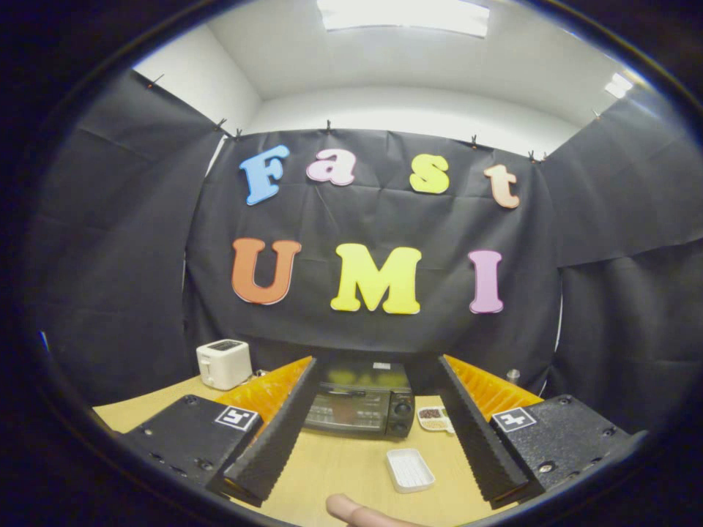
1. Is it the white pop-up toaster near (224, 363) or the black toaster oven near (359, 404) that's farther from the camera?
the white pop-up toaster
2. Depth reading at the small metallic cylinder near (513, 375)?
46.3 centimetres
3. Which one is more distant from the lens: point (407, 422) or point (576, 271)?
point (576, 271)
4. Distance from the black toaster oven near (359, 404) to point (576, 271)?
104.4 centimetres
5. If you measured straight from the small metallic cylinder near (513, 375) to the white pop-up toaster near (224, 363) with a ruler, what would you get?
87.8 centimetres
